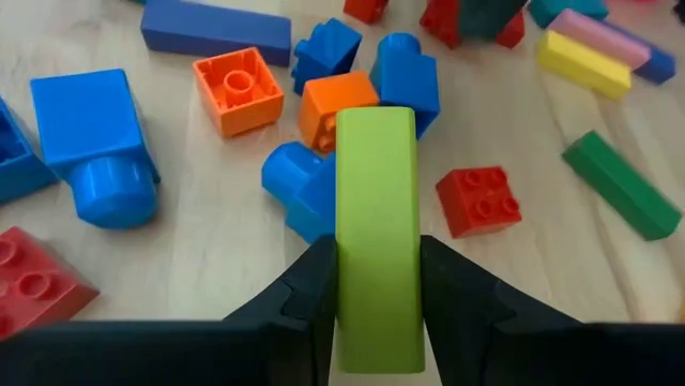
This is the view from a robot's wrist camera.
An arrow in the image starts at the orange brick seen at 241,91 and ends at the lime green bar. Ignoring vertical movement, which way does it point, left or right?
right
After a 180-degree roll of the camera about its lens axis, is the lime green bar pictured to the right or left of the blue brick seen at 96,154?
left
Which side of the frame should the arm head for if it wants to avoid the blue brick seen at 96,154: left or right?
right
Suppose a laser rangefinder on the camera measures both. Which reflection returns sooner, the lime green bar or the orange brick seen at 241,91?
the lime green bar
